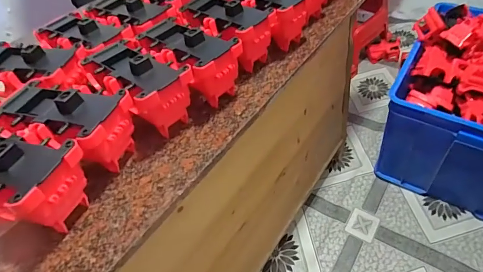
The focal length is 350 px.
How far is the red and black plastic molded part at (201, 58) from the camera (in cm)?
50.9
